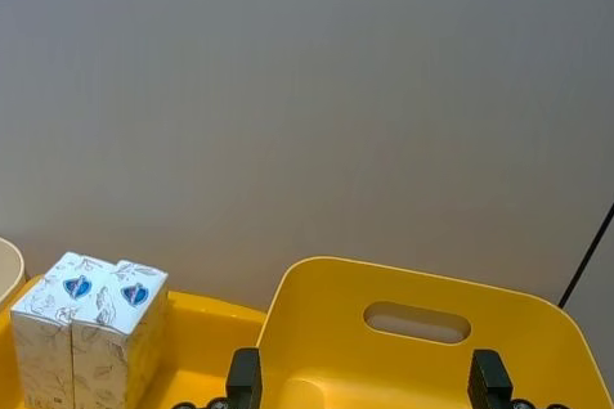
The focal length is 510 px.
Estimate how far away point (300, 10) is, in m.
0.27
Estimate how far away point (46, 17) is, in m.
0.28
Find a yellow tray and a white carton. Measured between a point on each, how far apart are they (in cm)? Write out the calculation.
Yellow tray: at (357, 395), depth: about 40.6 cm
White carton: at (43, 311), depth: about 29.2 cm
Offset across the image: about 20.3 cm
Depth offset = 40.6 - 29.2 = 11.4 cm
Distance = sqrt(offset across the image^2 + depth offset^2) = sqrt(20.3^2 + 11.4^2) = 23.3 cm
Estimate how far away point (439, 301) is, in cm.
36.6
